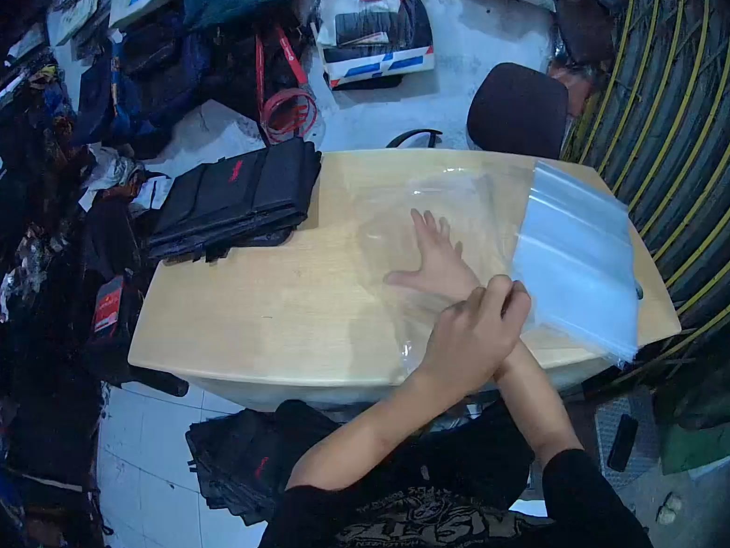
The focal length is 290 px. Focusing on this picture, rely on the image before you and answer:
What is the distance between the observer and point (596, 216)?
52.3 cm

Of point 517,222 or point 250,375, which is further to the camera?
point 517,222

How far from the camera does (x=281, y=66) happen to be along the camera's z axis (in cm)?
77.8

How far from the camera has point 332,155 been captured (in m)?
0.696

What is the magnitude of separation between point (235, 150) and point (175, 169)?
37.0 centimetres

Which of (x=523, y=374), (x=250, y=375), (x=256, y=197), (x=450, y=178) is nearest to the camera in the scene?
(x=523, y=374)

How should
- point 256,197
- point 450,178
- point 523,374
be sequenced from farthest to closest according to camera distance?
point 450,178 → point 256,197 → point 523,374

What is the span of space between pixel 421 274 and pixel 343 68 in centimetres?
83.4

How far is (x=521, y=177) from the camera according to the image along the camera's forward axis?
1.973 ft

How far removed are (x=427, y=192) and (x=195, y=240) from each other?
46.8 centimetres

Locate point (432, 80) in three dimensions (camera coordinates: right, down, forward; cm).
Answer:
(26.4, -79.5, 95.7)

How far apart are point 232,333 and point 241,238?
16.9cm

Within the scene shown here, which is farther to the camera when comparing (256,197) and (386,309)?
(256,197)

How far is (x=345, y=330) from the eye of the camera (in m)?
0.423

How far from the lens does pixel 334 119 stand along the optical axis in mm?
1119

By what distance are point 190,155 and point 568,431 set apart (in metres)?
1.629

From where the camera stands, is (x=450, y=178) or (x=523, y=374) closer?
(x=523, y=374)

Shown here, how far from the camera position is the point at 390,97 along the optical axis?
1039 millimetres

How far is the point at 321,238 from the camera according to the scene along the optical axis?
0.529 m

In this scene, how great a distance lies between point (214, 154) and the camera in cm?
116.8

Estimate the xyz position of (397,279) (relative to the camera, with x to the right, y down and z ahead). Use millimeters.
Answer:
(45, 8, 394)

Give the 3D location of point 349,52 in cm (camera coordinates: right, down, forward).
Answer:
(-6.1, -73.0, 74.3)

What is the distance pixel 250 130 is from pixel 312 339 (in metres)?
1.130
